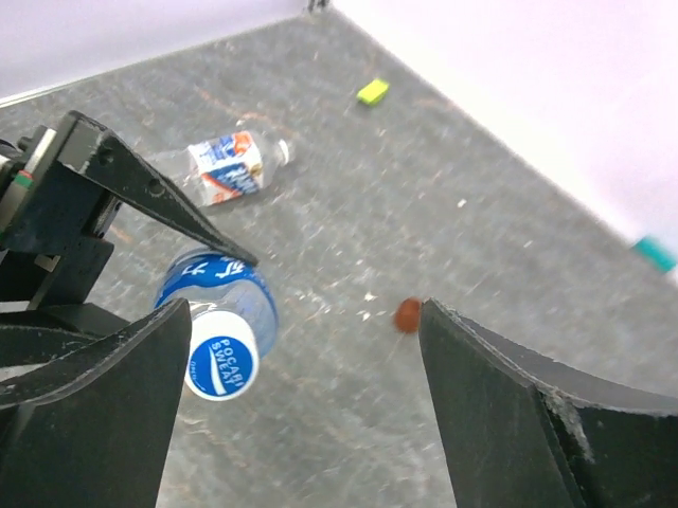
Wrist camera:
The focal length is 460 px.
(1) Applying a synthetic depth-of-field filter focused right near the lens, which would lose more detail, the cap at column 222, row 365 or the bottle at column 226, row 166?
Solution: the bottle
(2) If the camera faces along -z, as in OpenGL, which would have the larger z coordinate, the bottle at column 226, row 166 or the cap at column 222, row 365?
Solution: the cap
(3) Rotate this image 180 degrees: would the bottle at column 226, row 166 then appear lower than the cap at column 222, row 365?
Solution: yes
